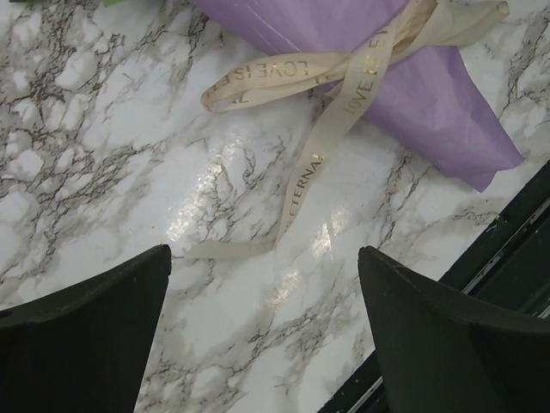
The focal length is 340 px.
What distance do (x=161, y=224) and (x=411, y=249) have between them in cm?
22.9

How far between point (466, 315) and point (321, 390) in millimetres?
306

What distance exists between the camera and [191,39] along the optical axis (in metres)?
0.273

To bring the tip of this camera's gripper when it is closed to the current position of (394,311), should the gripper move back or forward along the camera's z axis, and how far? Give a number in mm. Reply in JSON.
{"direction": "back", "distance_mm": 43}

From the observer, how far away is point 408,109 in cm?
23.6

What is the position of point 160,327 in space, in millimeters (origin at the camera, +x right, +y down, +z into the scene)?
(-112, 112, 321)

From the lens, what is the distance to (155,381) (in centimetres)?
33.3

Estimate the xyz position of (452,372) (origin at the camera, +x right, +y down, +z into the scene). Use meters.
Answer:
(0.038, 0.035, 0.071)

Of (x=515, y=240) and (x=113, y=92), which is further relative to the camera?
(x=515, y=240)

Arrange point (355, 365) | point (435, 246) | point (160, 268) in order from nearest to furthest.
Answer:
point (160, 268) → point (435, 246) → point (355, 365)

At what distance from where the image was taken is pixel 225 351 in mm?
327

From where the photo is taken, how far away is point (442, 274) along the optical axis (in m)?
0.315

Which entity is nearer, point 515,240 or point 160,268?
point 160,268

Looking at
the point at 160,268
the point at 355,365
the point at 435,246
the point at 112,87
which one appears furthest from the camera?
the point at 355,365

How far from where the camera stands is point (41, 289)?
1.026 feet

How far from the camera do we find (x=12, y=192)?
0.296 metres

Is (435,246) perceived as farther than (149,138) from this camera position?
Yes

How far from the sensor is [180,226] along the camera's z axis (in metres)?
0.303

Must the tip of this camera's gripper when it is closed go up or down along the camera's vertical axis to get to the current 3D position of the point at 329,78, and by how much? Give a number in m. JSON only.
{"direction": "up", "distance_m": 0.106}

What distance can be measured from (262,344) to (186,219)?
5.55 inches

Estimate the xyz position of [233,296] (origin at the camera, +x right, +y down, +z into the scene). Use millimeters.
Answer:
(-41, 80, 316)

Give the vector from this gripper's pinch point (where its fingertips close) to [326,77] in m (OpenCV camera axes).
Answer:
(0.039, -0.107, 0.074)

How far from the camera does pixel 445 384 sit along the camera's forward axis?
0.244 feet

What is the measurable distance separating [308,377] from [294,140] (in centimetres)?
23.1

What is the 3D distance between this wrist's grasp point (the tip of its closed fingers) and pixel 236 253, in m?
0.163

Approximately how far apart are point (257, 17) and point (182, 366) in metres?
0.310

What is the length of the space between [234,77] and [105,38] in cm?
13.1
